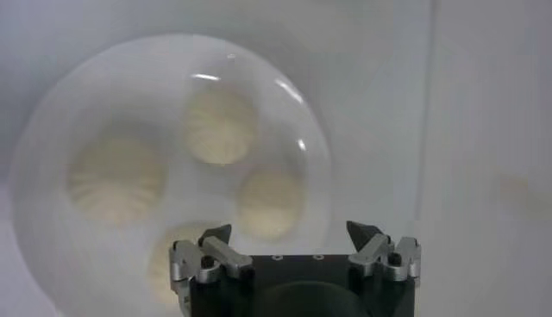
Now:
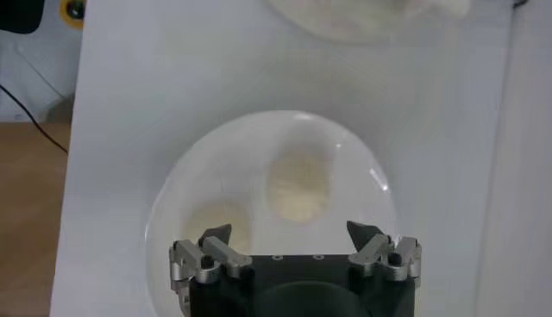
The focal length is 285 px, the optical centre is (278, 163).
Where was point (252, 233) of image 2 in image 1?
[165, 180]
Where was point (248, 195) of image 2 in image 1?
[160, 135]
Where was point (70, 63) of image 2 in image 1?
out of view
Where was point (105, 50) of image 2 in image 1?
out of view
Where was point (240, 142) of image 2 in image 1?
[148, 69]
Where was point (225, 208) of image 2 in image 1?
[130, 148]
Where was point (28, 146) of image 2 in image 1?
out of view
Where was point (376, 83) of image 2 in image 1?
[307, 28]
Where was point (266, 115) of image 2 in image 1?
[179, 40]
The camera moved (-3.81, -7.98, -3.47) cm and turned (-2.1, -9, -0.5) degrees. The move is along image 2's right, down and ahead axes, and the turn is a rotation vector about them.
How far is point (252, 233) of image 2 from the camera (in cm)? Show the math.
Same point in image 1: (165, 180)
Lens distortion: small
With the camera's turn undone = (165, 180) rotated by (2.1, 9, 0.5) degrees = (214, 168)
Parallax in y = 168 - 233 = -65 px
Pixels from centre = 168 - 163 = 5 px
Depth = (focal length * move down - pixels from centre * move ahead) / parallax = (285 * (-7.98) - 5 * (-3.47)) / (-65) = (-2274.3 - (-17.35)) / (-65) = -2256.95 / (-65) = 34.7 cm
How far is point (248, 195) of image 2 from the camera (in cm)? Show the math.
Same point in image 1: (160, 135)
Lens distortion: small
With the camera's turn undone = (160, 135) rotated by (2.1, 9, 0.5) degrees = (210, 125)
Parallax in y = 125 - 195 = -70 px
Pixels from centre = 125 - 163 = -38 px
Depth = (focal length * move down - pixels from centre * move ahead) / parallax = (285 * (-7.98) - (-38) * (-3.47)) / (-70) = (-2274.3 - 131.86) / (-70) = -2406.16 / (-70) = 34.4 cm
